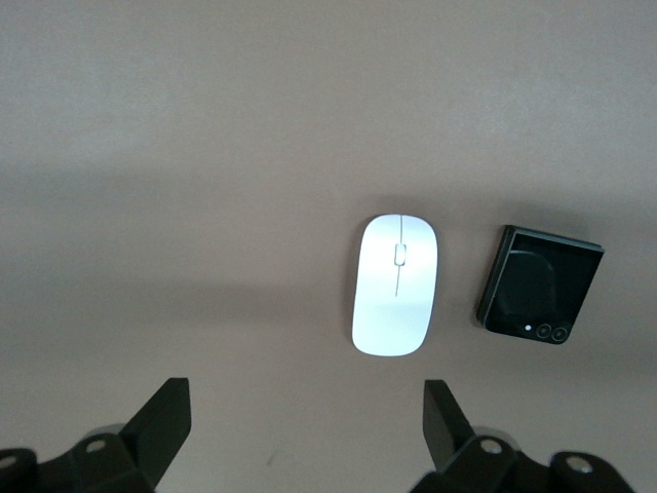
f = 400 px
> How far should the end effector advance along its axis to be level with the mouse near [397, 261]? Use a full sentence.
Ignoring sideways offset, the mouse near [397, 261] is ahead of the fingertips along the gripper's pointing direction by 11.8 cm.
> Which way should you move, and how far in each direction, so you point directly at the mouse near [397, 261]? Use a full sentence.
Lining the jaws up with the mouse near [397, 261] requires a translation of 5.6 cm right and 4.5 cm up.
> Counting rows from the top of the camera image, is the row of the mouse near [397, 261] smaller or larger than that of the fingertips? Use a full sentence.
The row number is smaller for the mouse near [397, 261].
